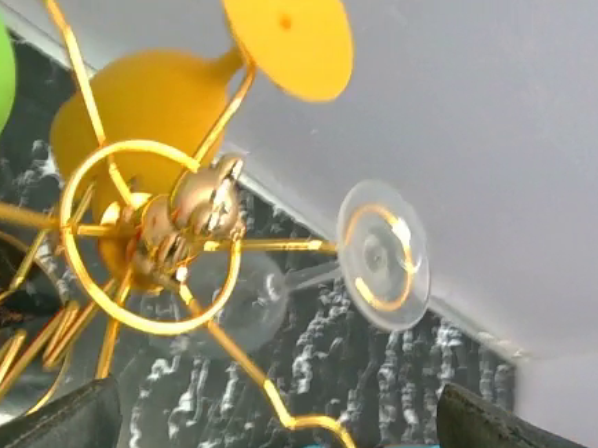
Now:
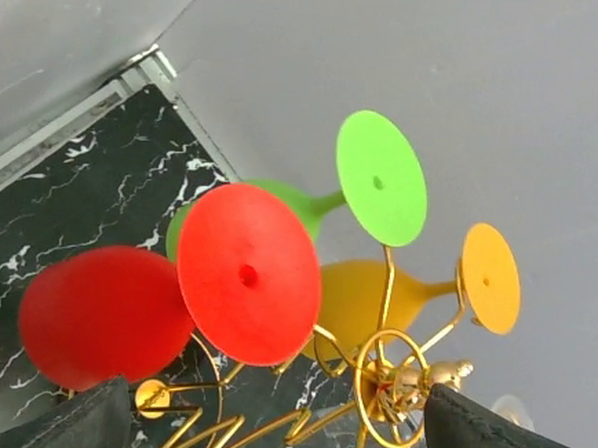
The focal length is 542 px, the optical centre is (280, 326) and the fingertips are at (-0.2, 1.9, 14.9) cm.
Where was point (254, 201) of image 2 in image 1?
out of view
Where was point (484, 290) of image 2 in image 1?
[283, 37]
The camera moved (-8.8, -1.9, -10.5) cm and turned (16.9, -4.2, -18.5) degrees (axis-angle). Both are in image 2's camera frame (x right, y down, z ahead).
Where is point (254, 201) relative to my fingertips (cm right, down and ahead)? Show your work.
Match in image 1: out of view, so can't triangulate
Depth: about 22.6 cm
Right of the camera = (x - centre x) * depth / focal length = (254 - 280) * 22.6 / 542 = -1.1 cm
Down from the camera = (y - centre y) * depth / focal length = (201 - 326) * 22.6 / 542 = -5.2 cm
Offset = (right, down, depth) - fingertips = (-1.1, -5.2, 22.6) - (-0.2, 1.9, 14.9) = (-0.9, -7.1, 7.7) cm
Is that point where the fingertips would close? no
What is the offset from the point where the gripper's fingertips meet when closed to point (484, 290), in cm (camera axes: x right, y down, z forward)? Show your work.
Match in image 1: (283, 37)
Lens distortion: small
Without the rotation = (283, 37) rotated by (-16.9, 4.2, 18.5) degrees = (379, 235)
Shift in x = 379 - 484 = -105 px
Pixels from centre = 379 - 280 = 99 px
Depth = (focal length * move right - pixels from centre * move ahead) / shift = (542 * (-8.8) - 99 * (-10.5)) / (-105) = (-4769.6 - (-1039.5)) / (-105) = -3730.1 / (-105) = 35.5 cm
Right of the camera = (x - centre x) * depth / focal length = (484 - 280) * 35.5 / 542 = 13.4 cm
Down from the camera = (y - centre y) * depth / focal length = (290 - 326) * 35.5 / 542 = -2.4 cm
Offset = (right, down, depth) - fingertips = (13.4, -2.4, 35.5) - (-0.2, 1.9, 14.9) = (13.6, -4.3, 20.6) cm
Is that point where the fingertips would close? no
